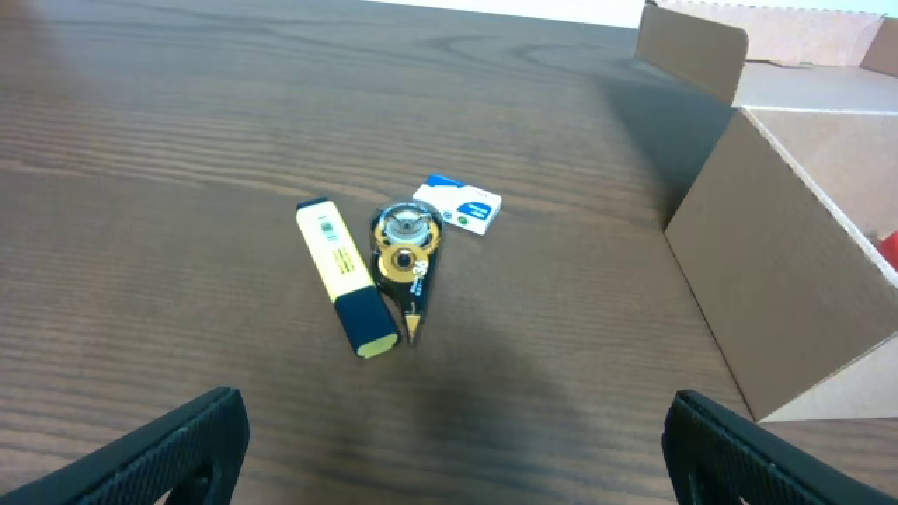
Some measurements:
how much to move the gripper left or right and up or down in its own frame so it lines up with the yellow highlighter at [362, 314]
It's 4.6cm to the left and 6.2cm down in the gripper's frame.
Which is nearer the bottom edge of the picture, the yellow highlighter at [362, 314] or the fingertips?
The fingertips are closer to the bottom edge than the yellow highlighter at [362, 314].
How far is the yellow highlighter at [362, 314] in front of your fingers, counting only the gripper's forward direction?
12.9cm.
